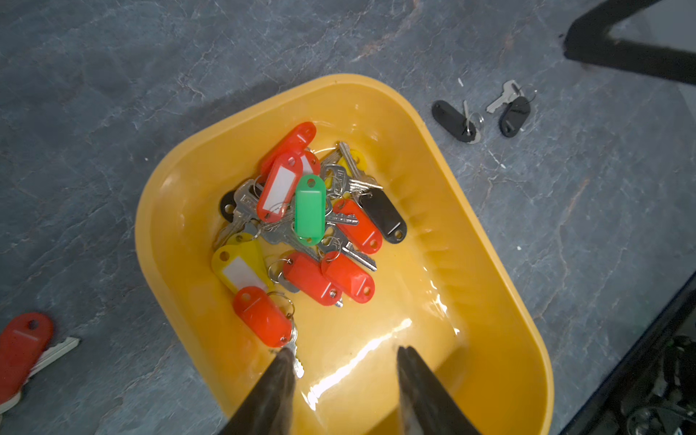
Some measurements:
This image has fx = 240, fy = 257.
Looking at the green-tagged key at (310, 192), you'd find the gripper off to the right in this shot.
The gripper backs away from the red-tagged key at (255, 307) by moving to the right.
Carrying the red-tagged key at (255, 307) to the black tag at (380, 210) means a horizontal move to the right in the frame.
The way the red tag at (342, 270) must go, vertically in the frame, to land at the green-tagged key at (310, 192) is up.
